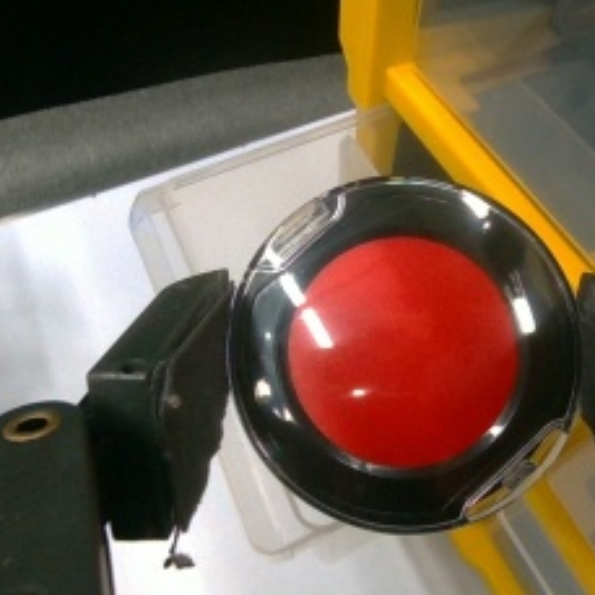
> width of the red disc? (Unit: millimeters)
34 millimetres
